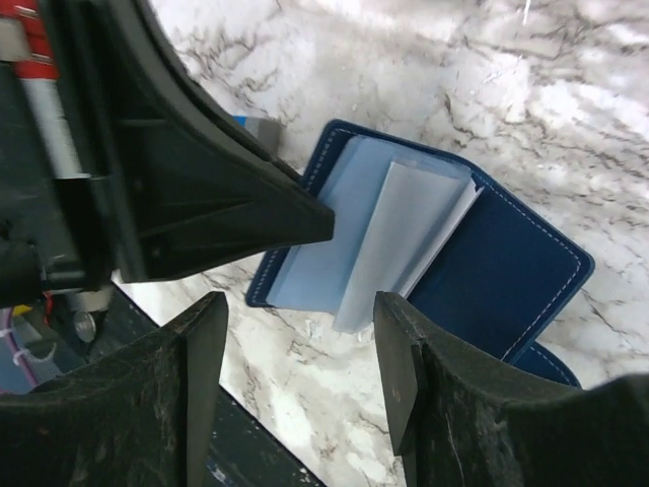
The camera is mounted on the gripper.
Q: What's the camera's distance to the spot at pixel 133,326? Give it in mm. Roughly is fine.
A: Looking through the camera, the spot at pixel 133,326 is about 369 mm away.
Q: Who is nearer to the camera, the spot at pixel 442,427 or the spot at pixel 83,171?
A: The nearer to the camera, of the spot at pixel 442,427 and the spot at pixel 83,171, is the spot at pixel 442,427.
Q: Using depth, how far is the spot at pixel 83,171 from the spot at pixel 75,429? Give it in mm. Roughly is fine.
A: The spot at pixel 75,429 lies at a distance from the spot at pixel 83,171 of about 93 mm.
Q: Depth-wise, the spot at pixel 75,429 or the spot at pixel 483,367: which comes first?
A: Between the spot at pixel 75,429 and the spot at pixel 483,367, the one that comes first in depth is the spot at pixel 75,429.
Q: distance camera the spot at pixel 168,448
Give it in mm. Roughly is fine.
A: The camera sees the spot at pixel 168,448 at a depth of 88 mm.
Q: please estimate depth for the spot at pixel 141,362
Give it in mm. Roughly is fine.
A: By my estimate, the spot at pixel 141,362 is 85 mm from the camera.
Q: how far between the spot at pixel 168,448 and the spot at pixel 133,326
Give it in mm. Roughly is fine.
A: As the crow flies, the spot at pixel 168,448 to the spot at pixel 133,326 is 311 mm.
